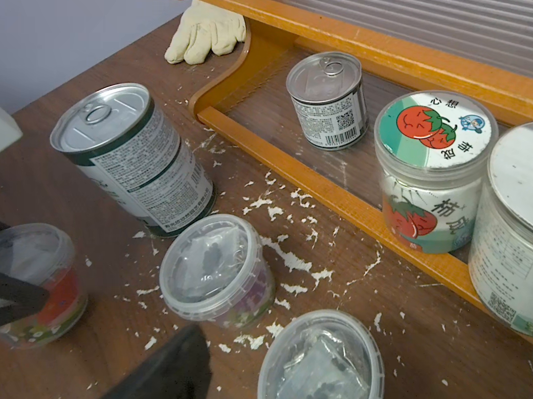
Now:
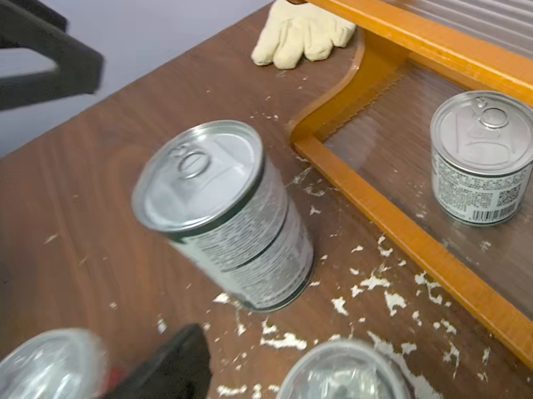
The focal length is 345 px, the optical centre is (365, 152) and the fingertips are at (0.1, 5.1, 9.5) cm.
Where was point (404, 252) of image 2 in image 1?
[283, 177]
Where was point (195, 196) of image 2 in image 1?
[99, 132]
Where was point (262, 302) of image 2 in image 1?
[169, 225]
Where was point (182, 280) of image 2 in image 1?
[105, 230]
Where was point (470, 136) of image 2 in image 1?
[314, 81]
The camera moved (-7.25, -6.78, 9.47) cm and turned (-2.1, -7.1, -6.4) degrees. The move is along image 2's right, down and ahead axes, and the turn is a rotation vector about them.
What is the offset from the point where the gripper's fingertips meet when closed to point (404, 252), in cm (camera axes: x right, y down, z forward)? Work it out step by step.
Same point in image 1: (283, 177)
Lens distortion: small
Without the rotation = (283, 177) rotated by (2.1, 7.1, 6.4) degrees = (326, 157)
Shift in y = 157 − 252 = -95 px
Pixels from centre = 157 − 152 = 5 px
Depth = (focal length × move down − pixels from centre × move ahead) ÷ shift = (345 × (-6.78) − 5 × 9.47) ÷ (-95) = (-2339.1 − 47.35) ÷ (-95) = -2386.45 ÷ (-95) = 25.1 cm
Right of the camera ≈ 2.9 cm
Down from the camera ≈ 6.9 cm
From the fingertips = (right, down, depth) − fingertips = (2.9, 6.9, 25.1) − (0.1, 5.1, 9.5) = (2.8, 1.8, 15.6) cm
If I closed now, would that point be between the fingertips? no
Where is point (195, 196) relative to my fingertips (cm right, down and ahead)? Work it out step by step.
Same point in image 1: (99, 132)
Lens distortion: small
Without the rotation = (99, 132) rotated by (2.1, 7.1, 6.4) degrees = (165, 96)
Shift in y = 96 − 196 = -100 px
Pixels from centre = 96 − 152 = -56 px
Depth = (focal length × move down − pixels from centre × move ahead) ÷ shift = (345 × (-6.78) − (-56) × 9.47) ÷ (-100) = (-2339.1 − (-530.32)) ÷ (-100) = -1808.78 ÷ (-100) = 18.1 cm
Right of the camera = (x − centre x) × depth ÷ focal length = (195 − 365) × 18.1 ÷ 345 = -8.9 cm
Down from the camera = (y − centre y) × depth ÷ focal length = (196 − 152) × 18.1 ÷ 345 = 2.3 cm
From the fingertips = (right, down, depth) − fingertips = (-8.9, 2.3, 18.1) − (0.1, 5.1, 9.5) = (-9.0, -2.8, 8.6) cm
If I closed now, would that point be between the fingertips? no
